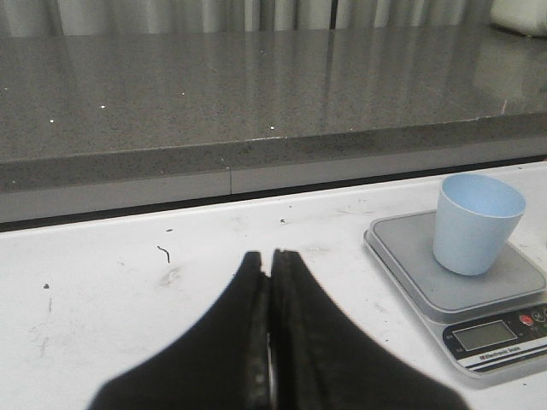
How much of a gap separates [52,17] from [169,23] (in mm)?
267

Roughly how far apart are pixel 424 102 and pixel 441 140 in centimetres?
8.0

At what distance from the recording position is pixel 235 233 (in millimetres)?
529

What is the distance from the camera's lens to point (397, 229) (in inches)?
19.03

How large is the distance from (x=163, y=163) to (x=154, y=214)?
0.075 m

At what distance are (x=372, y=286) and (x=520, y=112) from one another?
39.8 cm

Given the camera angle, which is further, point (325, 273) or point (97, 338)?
point (325, 273)

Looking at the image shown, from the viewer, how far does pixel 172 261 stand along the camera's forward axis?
0.483 metres

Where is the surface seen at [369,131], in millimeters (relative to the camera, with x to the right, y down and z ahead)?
(133, -75, 583)

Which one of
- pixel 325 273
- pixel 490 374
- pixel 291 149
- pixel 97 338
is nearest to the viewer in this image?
pixel 490 374

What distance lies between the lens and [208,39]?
996 millimetres

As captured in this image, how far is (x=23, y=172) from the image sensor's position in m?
0.491

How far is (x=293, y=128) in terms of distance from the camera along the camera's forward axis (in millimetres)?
578

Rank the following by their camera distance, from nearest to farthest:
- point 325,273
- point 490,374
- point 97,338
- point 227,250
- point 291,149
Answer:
point 490,374
point 97,338
point 325,273
point 227,250
point 291,149

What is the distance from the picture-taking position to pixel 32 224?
21.07 inches

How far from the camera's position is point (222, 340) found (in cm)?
7.3

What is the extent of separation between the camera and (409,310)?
1.408ft

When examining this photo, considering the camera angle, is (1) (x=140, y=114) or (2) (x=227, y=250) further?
(1) (x=140, y=114)

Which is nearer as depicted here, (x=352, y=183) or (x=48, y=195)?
(x=48, y=195)

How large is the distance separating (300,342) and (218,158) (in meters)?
0.483

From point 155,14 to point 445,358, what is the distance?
0.967 m

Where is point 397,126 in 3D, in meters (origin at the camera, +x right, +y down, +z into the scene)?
(0.174, -0.083, 0.591)

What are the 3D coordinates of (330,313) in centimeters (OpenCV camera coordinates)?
(1.1, 2.5, 8.3)
